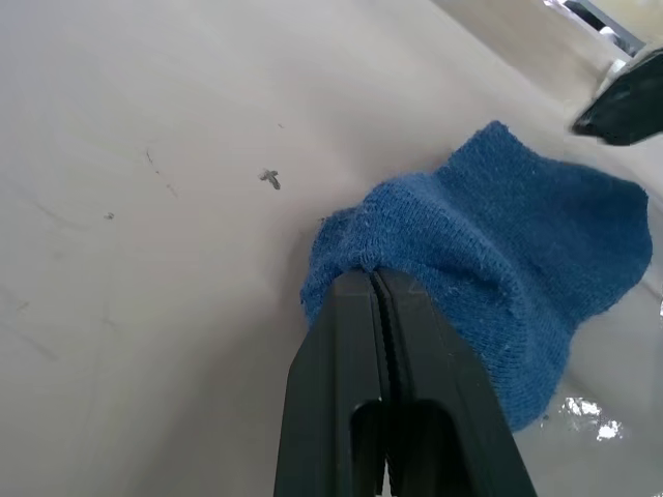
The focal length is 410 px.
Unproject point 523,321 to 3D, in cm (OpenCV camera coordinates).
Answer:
(4.8, 1.8, 10.1)

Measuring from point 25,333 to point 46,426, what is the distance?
0.063 ft

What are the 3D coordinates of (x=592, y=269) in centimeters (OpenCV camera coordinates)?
(9.9, 0.8, 15.4)

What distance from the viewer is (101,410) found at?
79 mm

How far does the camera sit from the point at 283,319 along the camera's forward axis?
104 millimetres

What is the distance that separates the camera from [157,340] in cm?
9.0

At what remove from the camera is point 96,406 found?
0.079 meters

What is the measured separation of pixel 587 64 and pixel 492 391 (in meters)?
0.411

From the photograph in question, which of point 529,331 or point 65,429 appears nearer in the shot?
point 65,429

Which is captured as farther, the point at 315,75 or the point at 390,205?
the point at 315,75

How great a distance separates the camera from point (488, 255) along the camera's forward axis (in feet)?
0.344

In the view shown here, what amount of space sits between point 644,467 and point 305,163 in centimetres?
14.8

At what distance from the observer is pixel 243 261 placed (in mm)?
110

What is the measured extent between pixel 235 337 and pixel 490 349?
0.200 ft

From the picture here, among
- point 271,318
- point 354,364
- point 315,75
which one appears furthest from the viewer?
point 315,75

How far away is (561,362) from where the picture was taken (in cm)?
12.2

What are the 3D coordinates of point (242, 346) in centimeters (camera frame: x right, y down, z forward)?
(-2.1, 2.3, 9.7)

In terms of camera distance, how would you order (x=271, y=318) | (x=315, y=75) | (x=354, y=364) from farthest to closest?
1. (x=315, y=75)
2. (x=271, y=318)
3. (x=354, y=364)

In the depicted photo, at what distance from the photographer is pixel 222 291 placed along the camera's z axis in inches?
4.04

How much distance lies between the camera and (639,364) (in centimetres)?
15.1

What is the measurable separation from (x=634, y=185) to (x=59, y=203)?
0.215m
